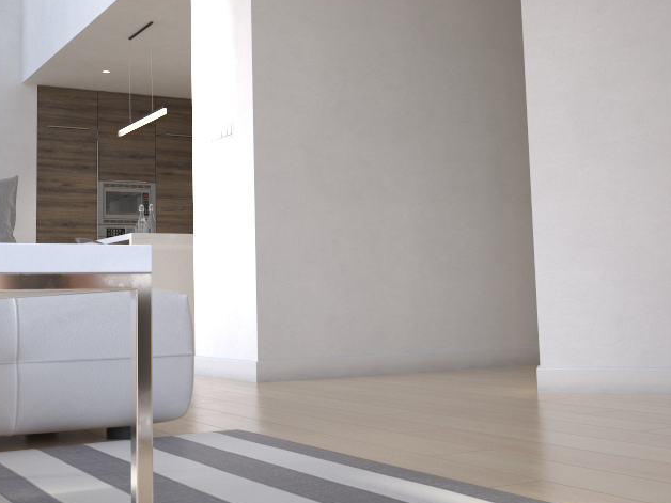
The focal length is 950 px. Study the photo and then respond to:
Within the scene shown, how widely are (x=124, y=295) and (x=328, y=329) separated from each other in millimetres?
2241

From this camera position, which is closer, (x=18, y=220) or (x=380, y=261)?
(x=380, y=261)

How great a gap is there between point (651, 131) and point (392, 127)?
1617 millimetres

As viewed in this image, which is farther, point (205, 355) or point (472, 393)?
point (205, 355)

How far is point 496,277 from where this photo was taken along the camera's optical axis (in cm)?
539

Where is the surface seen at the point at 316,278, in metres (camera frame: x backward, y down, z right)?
(-4.77, 0.13, -0.10)

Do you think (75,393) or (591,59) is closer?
(75,393)

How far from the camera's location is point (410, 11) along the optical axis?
5192mm

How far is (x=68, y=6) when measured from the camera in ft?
24.4

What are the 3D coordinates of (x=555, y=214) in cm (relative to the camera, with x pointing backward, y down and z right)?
(-384, -15, 87)

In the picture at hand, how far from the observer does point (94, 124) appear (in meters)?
9.12

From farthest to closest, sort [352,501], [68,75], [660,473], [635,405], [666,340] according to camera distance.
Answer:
[68,75] → [666,340] → [635,405] → [660,473] → [352,501]

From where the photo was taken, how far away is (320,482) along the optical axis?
1.94m

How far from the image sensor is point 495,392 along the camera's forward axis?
3.88m

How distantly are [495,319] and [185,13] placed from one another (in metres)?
3.24

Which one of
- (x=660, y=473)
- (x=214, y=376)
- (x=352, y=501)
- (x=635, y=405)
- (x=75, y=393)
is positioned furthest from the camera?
(x=214, y=376)

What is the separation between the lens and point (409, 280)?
5077 mm

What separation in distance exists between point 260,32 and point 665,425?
2.79 meters

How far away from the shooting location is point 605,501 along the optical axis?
1.80m

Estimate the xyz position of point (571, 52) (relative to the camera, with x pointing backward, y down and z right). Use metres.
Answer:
(-3.85, -0.80, 0.95)

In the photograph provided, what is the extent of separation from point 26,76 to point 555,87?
242 inches

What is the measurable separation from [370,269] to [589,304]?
1.41 metres

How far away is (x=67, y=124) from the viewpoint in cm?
898
